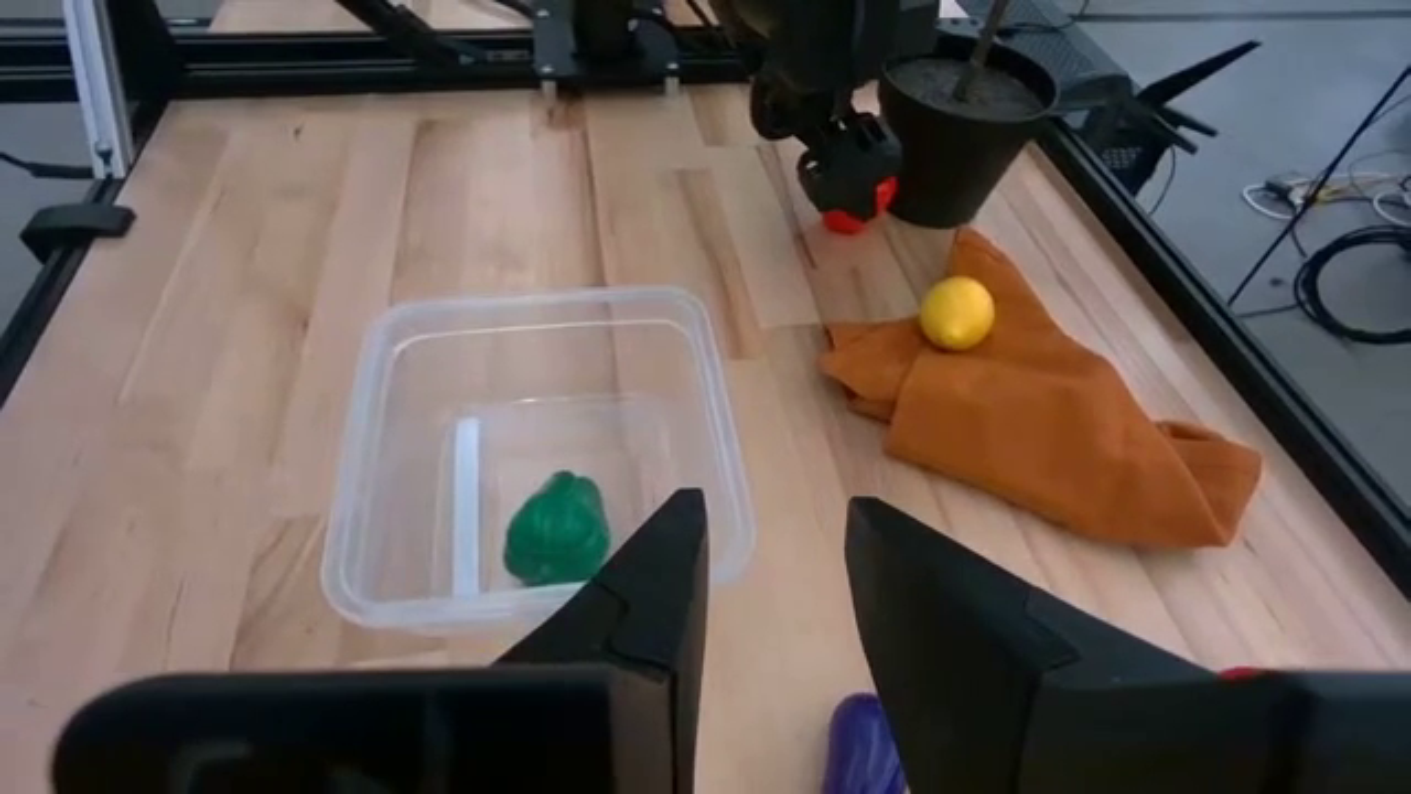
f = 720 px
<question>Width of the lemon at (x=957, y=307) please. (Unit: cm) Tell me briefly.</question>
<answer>The true width of the lemon at (x=957, y=307) is 4.2 centimetres.</answer>
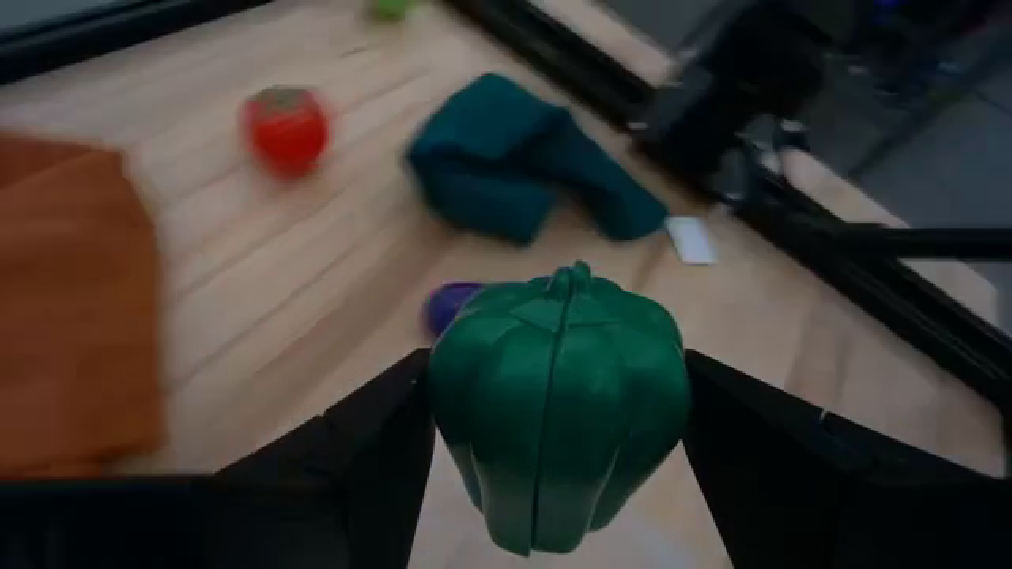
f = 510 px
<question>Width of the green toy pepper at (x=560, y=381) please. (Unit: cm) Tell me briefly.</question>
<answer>The true width of the green toy pepper at (x=560, y=381) is 4.5 centimetres.</answer>
